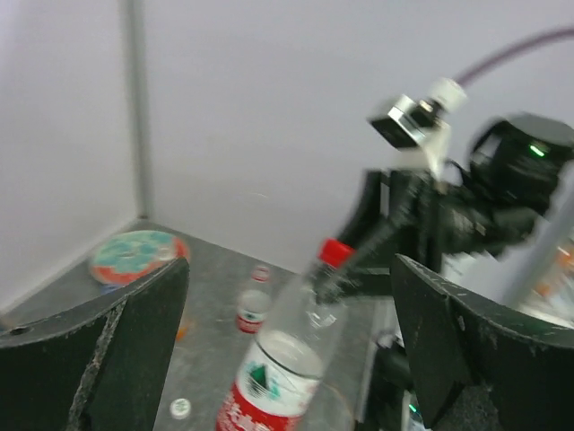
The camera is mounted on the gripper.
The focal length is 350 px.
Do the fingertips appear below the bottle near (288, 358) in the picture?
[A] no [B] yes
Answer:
A
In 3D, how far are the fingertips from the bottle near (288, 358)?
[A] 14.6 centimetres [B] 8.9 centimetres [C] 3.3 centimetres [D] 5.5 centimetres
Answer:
A
